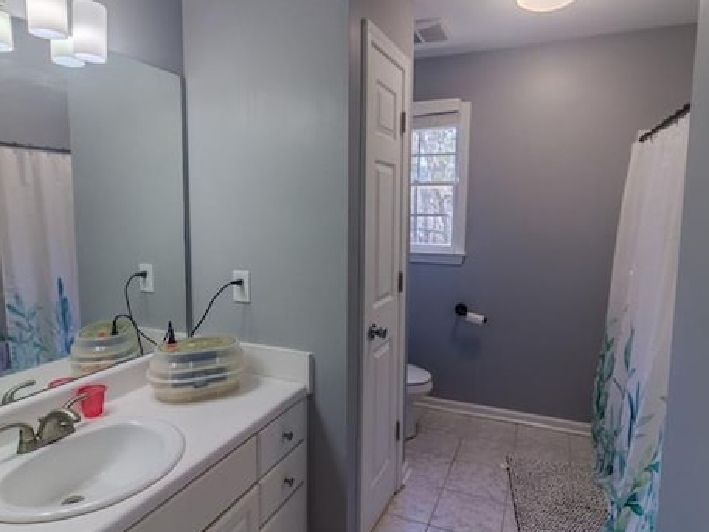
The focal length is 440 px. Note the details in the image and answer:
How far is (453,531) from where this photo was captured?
6.48 feet

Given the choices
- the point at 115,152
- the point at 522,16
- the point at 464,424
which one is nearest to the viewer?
the point at 115,152

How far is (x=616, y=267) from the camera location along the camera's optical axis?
245cm

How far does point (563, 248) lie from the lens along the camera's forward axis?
273 cm

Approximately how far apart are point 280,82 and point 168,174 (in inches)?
22.5

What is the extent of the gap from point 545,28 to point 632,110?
0.68 meters

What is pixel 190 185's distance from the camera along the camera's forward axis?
1.75 metres

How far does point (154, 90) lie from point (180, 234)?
558mm

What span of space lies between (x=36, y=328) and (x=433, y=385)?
2.46 metres

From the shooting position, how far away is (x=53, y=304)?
4.44 feet

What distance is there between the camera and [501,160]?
111 inches

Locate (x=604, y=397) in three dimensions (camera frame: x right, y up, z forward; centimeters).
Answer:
(141, -74, 253)

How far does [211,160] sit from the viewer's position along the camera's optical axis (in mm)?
1699

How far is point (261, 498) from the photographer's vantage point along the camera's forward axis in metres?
1.39

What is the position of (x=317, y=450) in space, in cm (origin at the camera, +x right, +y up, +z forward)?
(-14, -70, 168)

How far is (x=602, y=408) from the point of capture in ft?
8.37

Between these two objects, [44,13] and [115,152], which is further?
[115,152]

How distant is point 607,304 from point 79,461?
2.70 m

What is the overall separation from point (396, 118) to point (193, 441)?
59.2 inches

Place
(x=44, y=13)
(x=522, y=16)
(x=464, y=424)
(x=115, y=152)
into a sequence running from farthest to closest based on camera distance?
(x=464, y=424) > (x=522, y=16) > (x=115, y=152) > (x=44, y=13)

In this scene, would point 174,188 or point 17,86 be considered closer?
point 17,86

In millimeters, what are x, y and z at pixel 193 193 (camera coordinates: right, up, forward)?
(-653, 295, 1742)

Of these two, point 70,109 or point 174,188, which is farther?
point 174,188
